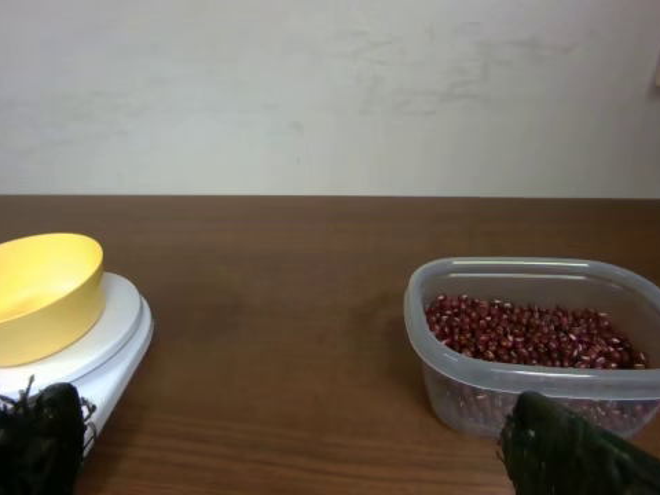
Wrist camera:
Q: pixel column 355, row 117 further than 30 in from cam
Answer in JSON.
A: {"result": false}
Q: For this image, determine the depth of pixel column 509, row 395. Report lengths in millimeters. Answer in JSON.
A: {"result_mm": 247}
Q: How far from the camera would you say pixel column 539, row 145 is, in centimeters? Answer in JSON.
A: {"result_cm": 58.0}
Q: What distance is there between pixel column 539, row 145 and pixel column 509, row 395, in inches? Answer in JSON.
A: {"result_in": 16.9}
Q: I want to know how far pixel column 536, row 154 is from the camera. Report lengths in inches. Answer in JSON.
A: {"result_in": 23.1}
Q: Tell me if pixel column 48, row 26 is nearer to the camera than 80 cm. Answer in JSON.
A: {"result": true}
